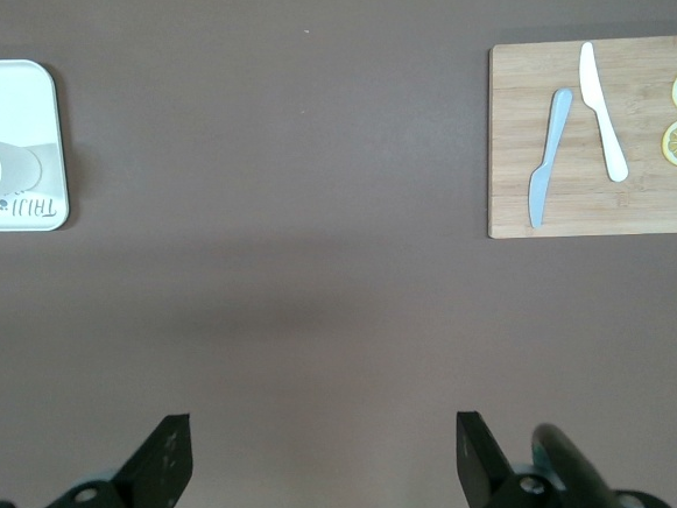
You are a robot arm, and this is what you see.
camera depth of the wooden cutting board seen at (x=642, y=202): 55.8 cm
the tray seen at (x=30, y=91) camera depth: 59.9 cm
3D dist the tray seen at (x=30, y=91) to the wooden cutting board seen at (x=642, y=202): 80.5 cm
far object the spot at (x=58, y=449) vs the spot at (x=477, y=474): the spot at (x=58, y=449)
